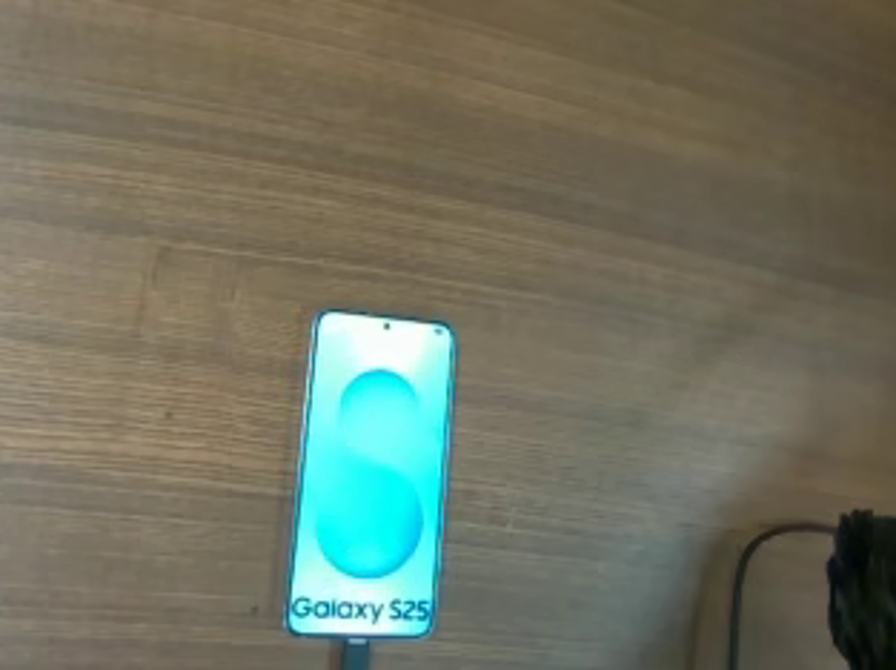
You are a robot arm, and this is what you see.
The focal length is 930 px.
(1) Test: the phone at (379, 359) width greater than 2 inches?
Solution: Yes
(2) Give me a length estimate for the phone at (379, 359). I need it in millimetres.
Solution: Estimated 144 millimetres.
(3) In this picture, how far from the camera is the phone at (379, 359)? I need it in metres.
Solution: I'd say 0.441 metres.
